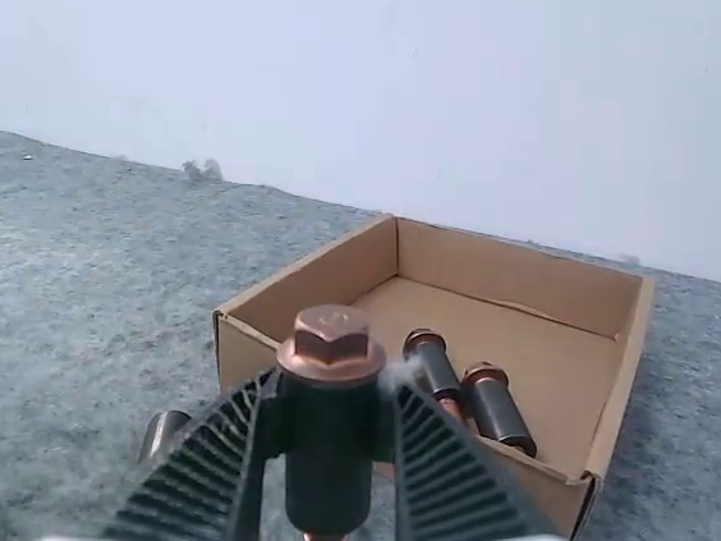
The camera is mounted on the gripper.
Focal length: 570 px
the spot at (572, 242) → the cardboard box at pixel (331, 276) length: 21 cm.
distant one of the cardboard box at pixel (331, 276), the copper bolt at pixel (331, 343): The cardboard box.
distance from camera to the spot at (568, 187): 40 cm.
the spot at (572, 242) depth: 42 cm.
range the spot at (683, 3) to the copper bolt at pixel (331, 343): 35 cm.
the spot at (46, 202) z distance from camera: 45 cm.
